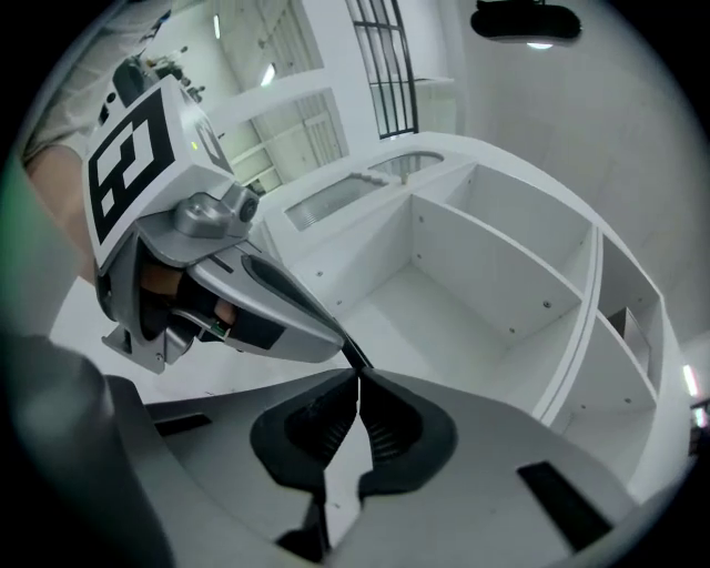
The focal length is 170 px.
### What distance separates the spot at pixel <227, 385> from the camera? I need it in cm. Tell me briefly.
Roughly 43.5 centimeters from the viewpoint.

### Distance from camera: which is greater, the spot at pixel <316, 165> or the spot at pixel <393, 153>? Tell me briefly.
I'd go with the spot at pixel <316, 165>.

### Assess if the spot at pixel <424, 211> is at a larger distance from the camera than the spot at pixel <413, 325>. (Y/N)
N.

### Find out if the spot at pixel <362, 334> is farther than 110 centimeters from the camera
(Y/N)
N.

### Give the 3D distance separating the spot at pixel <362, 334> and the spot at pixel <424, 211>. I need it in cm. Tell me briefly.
Around 35.0 centimeters, point to point.

